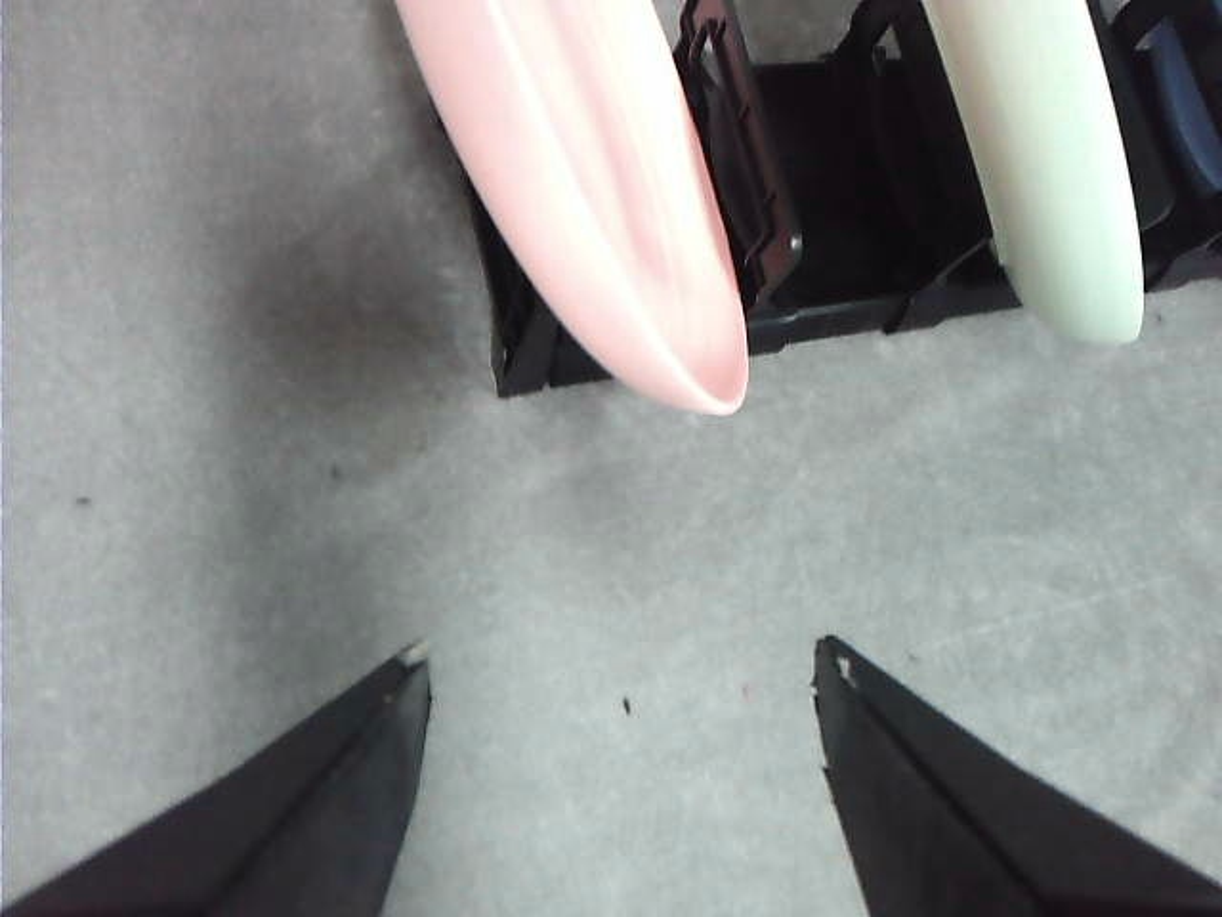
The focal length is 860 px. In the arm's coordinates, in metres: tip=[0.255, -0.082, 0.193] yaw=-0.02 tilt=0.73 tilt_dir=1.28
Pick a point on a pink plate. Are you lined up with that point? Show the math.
Pink plate: pixel (575, 191)
Where the gripper would land if lowered straight down: (507, 727)
Offset right in the picture ≈ -0.007 m, after correcting for the viewing angle (in raw pixels, the point is right of the landing spot)
Offset up in the picture ≈ 0.089 m
Picture right, in the arm's axes = (cos(yaw), sin(yaw)) = (cos(-0.02), sin(-0.02)) = (1.000, -0.020)
Picture up, in the arm's axes = (-sin(yaw), cos(yaw)) = (0.020, 1.000)
Move = offset right × picture right + offset up × picture up = -0.007 × (1.000, -0.020) + 0.089 × (0.020, 1.000) = (-0.005, 0.089) m
Goal = tip + move = (0.255, -0.082) + (-0.005, 0.089) = (0.250, 0.007) m
Length of the move = √((-0.005)² + 0.089²) = 0.089 m
Lined up (within 0.02 m)? 0.089 ≥ 0.02, so no
